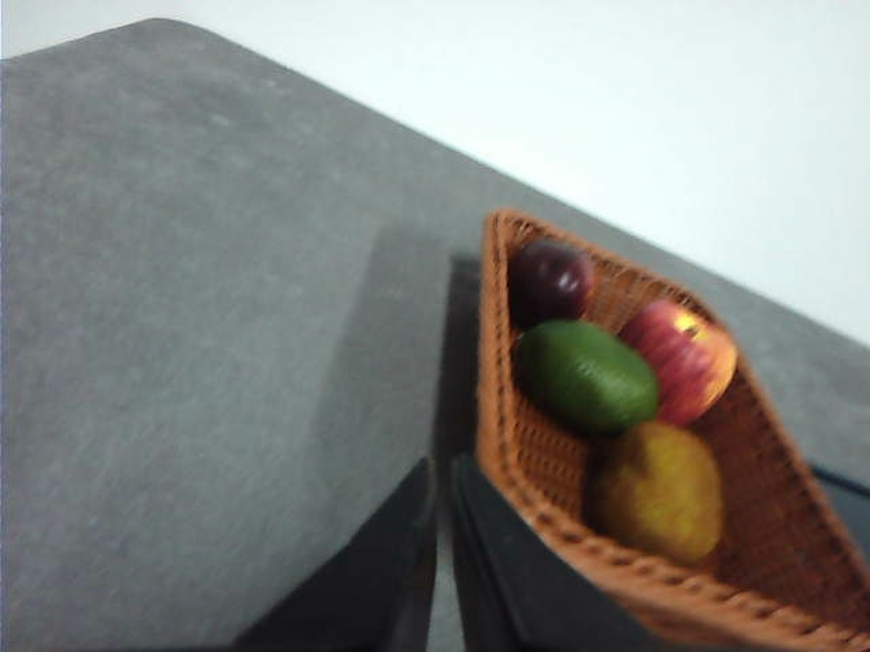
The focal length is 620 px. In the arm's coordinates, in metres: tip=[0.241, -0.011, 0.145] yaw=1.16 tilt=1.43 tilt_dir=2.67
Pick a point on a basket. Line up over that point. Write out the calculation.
Basket: pixel (544, 469)
Spot straight below the gripper: below the picture
Gap right in the picture ≈ 0.101 m
Gap up in the picture ≈ 0.149 m
Picture right, in the arm's axes = (cos(yaw), sin(yaw)) = (cos(1.16), sin(1.16)) = (0.399, 0.917)
Picture up, in the arm's axes = (-sin(yaw), cos(yaw)) = (-0.917, 0.399)
Move = gap right · picture right + gap up · picture up = 0.101 · (0.399, 0.917) + 0.149 · (-0.917, 0.399) = (-0.096, 0.152) m
Goal = tip + move = (0.241, -0.011) + (-0.096, 0.152) = (0.145, 0.141) m
Distance to move = √((-0.096)² + 0.152²) = 0.180 m
Lined up already (within 0.02 m)? 0.180 ≥ 0.02, so no
